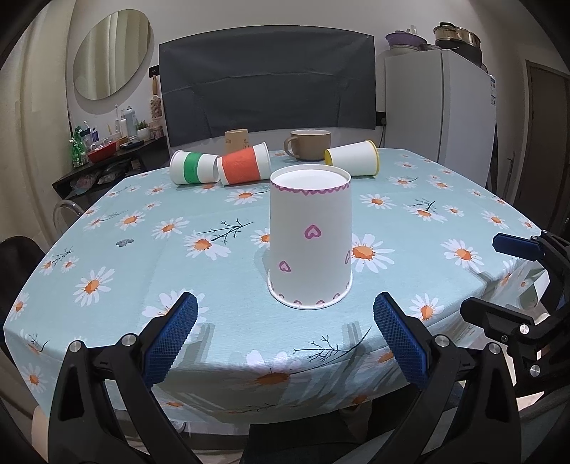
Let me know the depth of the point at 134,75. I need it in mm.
About 735 millimeters from the camera.
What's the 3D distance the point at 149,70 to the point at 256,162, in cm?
roughly 107 centimeters
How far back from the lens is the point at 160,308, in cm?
Maybe 16 centimeters.
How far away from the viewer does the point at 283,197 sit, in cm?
Roughly 13 centimeters.
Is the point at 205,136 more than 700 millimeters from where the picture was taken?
yes
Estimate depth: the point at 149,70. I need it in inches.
Somewhere near 30 inches.
